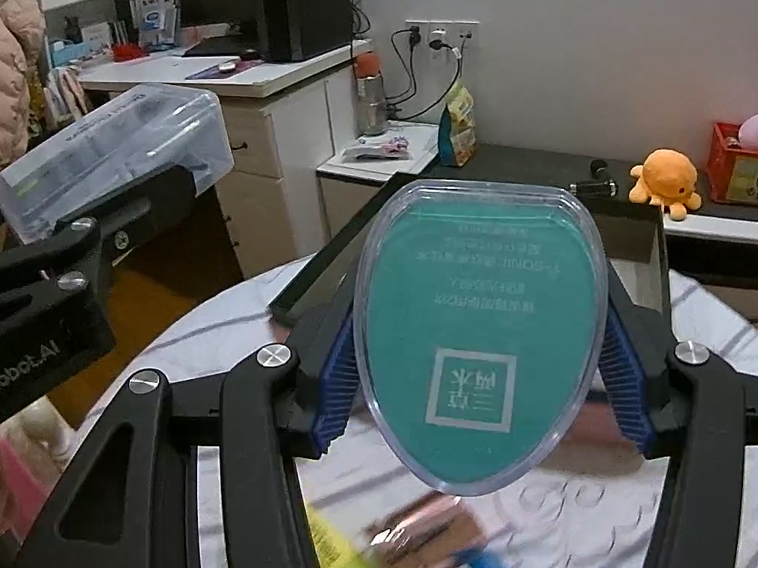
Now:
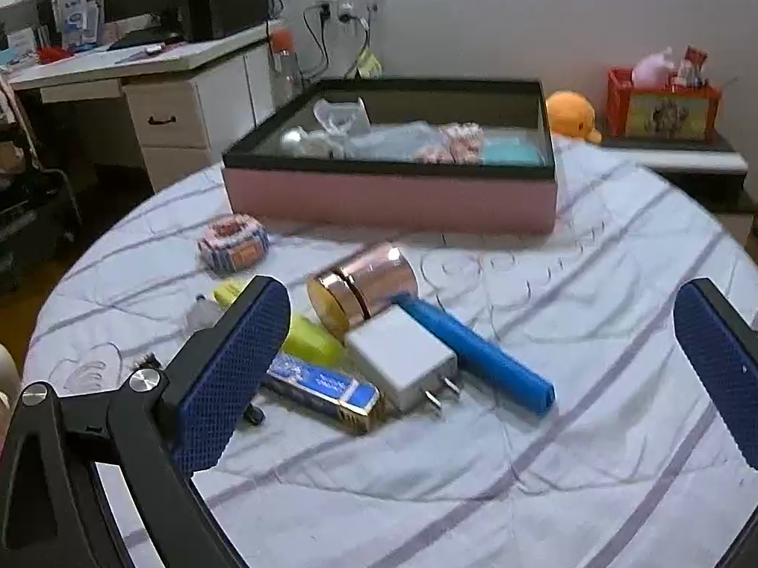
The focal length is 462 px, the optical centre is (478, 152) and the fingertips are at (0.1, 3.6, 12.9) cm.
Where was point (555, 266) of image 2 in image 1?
[648, 503]
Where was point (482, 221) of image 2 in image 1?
[575, 434]
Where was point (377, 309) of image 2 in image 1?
out of view
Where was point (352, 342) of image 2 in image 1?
out of view
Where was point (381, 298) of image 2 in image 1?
[443, 556]
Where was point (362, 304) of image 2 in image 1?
[420, 563]
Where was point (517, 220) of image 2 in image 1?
[615, 438]
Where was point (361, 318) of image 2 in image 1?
out of view
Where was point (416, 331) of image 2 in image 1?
out of view
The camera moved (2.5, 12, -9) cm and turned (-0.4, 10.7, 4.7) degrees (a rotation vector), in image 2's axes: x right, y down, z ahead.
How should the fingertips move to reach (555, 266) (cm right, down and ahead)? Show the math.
Same point in image 1: (648, 503)
Lens distortion: too large to triangulate
Estimated depth ≈ 30.7 cm
Right of the camera ≈ 5.3 cm
Down from the camera ≈ 7.8 cm
From the fingertips = (right, down, depth) − fingertips = (5.3, 7.8, 30.7) − (0.1, 3.6, 12.9) = (5.2, 4.2, 17.8) cm
Between the fingers? no
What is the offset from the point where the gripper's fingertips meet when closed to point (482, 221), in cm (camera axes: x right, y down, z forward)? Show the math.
Same point in image 1: (575, 434)
Lens distortion: too large to triangulate
Estimated depth ≈ 34.5 cm
Right of the camera = (x − centre x) × depth ÷ focal length = (482 − 478) × 34.5 ÷ 462 = 0.3 cm
Down from the camera = (y − centre y) × depth ÷ focal length = (221 − 152) × 34.5 ÷ 462 = 5.2 cm
From the fingertips = (right, down, depth) − fingertips = (0.3, 5.2, 34.5) − (0.1, 3.6, 12.9) = (0.2, 1.6, 21.6) cm
Between the fingers? no
